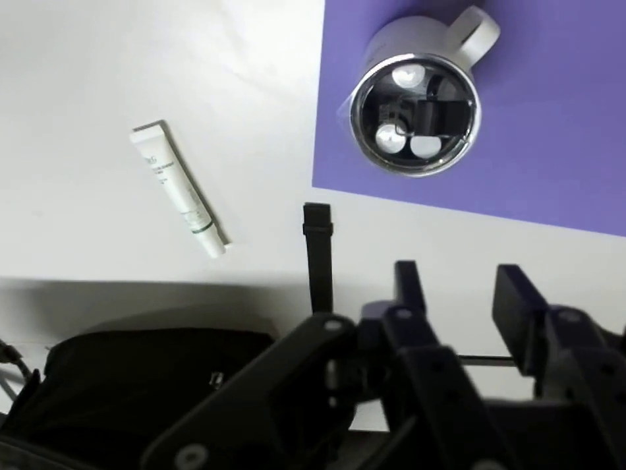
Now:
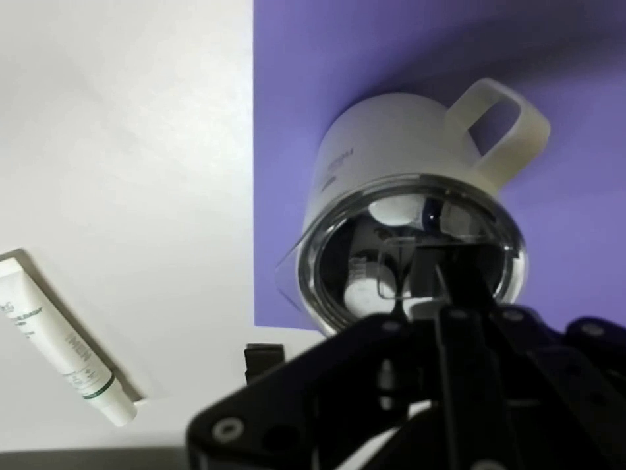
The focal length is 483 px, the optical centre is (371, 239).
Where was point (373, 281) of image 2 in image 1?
[392, 125]
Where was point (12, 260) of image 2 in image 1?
[157, 126]
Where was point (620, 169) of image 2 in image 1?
[569, 77]
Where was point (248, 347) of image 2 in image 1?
[305, 204]
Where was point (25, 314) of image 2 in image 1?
[162, 165]
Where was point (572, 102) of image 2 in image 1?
[534, 26]
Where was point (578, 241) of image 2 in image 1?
[541, 131]
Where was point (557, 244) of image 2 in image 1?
[526, 133]
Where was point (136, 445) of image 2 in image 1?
[220, 281]
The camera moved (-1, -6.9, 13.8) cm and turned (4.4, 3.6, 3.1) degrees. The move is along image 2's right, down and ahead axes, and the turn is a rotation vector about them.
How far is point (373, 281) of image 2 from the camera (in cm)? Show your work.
Same point in image 1: (392, 125)
Lens distortion: small
Corrected for the turn = (392, 125) rotated by (-4.4, -3.6, -3.1) degrees = (356, 163)
Parallax in y = 163 − 281 = -118 px
Pixels from centre = 163 − 239 = -76 px
Depth = (focal length × move down − pixels from centre × move ahead) ÷ parallax = (483 × (-6.9) − (-76) × 13.8) ÷ (-118) = (-3332.7 − (-1048.8)) ÷ (-118) = -2283.9 ÷ (-118) = 19.4 cm
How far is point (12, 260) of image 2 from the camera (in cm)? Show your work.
Same point in image 1: (157, 126)
Lens distortion: small
Corrected for the turn = (157, 126) rotated by (-4.4, -3.6, -3.1) degrees = (118, 174)
Parallax in x = 118 − 12 = 106 px
Pixels from centre = 118 − 371 = -253 px
Depth = (focal length × move right − pixels from centre × move ahead) ÷ parallax = (483 × (-1) − (-253) × 13.8) ÷ 106 = (-483 − (-3491.4)) ÷ 106 = 3008.4 ÷ 106 = 28.4 cm
